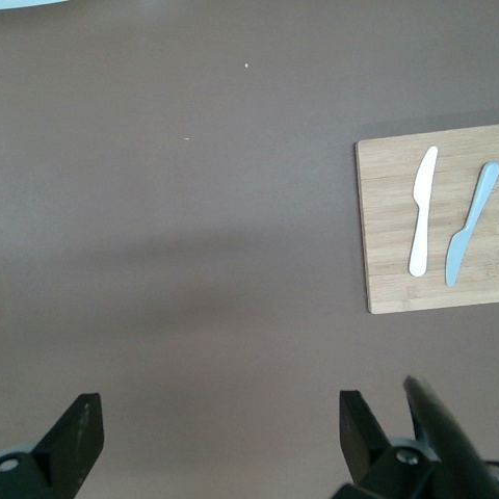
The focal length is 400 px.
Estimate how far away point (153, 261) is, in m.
0.576
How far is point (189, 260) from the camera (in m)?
0.574
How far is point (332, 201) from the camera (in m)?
0.557
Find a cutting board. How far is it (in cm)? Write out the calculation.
Pixel: (395, 218)
Edges: (465, 129), (481, 302)
Apparent size = sqrt((481 - 465)**2 + (302 - 129)**2) = 174 px
Real size ~ 23.6 cm
Depth = focal length * real size / apparent size = 400 * 23.6 / 174 = 54.3 cm
